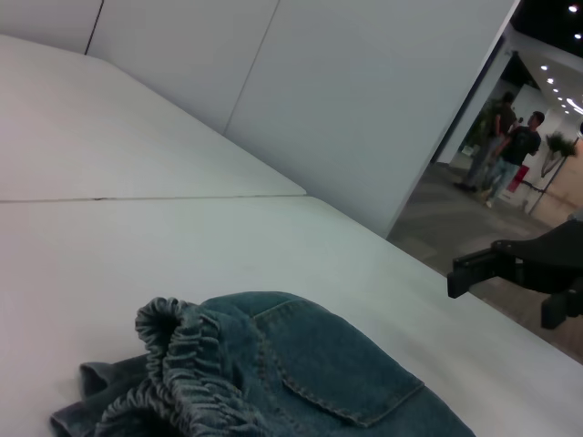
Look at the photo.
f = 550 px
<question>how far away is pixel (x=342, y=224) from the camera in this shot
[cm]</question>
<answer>Approx. 88.0 centimeters</answer>
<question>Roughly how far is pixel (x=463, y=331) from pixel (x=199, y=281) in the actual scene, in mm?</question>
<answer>Approx. 353 millimeters</answer>
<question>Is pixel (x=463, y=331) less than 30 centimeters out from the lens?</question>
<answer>No</answer>
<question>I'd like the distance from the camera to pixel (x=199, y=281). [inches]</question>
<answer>Approx. 19.7 inches</answer>
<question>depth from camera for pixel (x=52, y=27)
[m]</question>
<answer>Approx. 1.089 meters</answer>
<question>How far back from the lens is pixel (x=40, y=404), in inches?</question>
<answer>Approx. 11.8 inches</answer>
